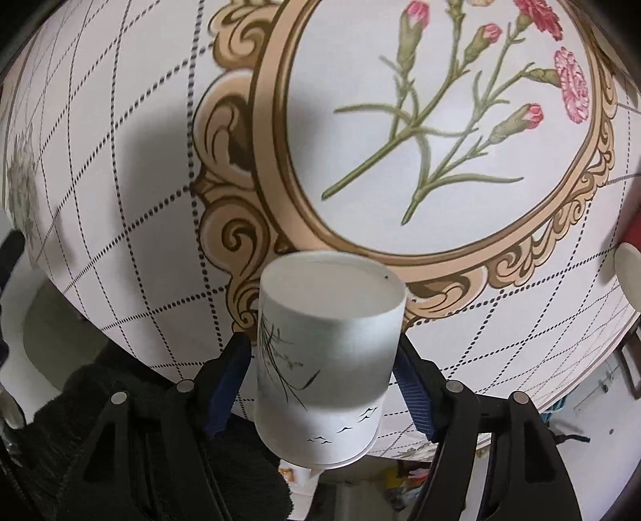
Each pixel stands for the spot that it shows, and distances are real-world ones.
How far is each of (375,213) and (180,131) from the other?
0.08m

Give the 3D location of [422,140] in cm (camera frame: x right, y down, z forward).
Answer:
(3.6, -4.5, 7.0)

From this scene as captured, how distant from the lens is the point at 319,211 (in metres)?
0.09

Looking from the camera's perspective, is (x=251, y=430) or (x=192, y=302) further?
(x=251, y=430)

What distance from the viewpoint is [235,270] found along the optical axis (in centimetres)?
10.5

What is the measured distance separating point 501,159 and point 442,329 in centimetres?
8.7

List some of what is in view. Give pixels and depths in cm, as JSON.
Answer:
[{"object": "white paper cup", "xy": [324, 361], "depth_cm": 7.2}]

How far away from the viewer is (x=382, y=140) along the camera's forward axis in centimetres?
7.2

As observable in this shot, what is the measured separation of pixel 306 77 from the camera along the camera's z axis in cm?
6.2

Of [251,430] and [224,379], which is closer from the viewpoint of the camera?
[224,379]

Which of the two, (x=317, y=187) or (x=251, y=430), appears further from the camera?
(x=251, y=430)

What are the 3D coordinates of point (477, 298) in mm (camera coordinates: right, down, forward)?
(78, 13, 103)

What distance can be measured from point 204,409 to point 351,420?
0.05m

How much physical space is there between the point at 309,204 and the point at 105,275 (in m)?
0.14

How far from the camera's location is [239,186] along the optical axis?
0.09m

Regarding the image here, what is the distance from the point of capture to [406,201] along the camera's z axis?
0.272ft

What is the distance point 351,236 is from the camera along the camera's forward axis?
0.09 meters

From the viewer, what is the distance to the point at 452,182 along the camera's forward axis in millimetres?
77
